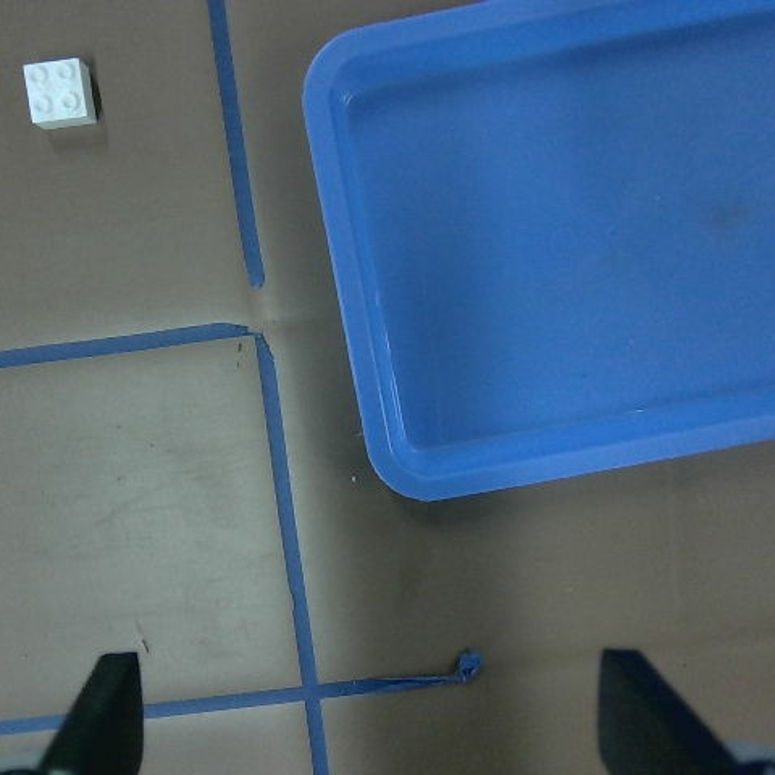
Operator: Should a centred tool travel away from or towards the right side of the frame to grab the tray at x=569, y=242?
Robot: Towards
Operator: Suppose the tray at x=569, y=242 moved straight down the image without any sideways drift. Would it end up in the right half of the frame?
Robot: Yes
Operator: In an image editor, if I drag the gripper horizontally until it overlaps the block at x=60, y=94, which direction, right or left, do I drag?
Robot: Left
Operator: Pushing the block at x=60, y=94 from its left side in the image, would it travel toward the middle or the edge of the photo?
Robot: The middle
